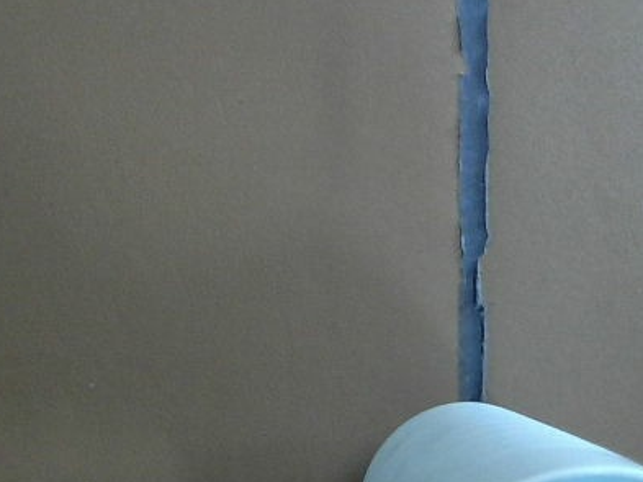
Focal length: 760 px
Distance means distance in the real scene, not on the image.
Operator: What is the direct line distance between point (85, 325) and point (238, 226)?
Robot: 2.0 inches
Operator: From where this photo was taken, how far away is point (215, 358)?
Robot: 8.5 inches
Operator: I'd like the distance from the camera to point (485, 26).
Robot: 9.0 inches
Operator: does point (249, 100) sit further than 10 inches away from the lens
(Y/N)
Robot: N
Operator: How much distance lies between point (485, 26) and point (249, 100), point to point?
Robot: 3.0 inches
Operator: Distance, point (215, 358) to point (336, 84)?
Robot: 3.4 inches
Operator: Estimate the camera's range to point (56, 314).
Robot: 8.2 inches
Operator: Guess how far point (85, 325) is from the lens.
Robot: 8.3 inches
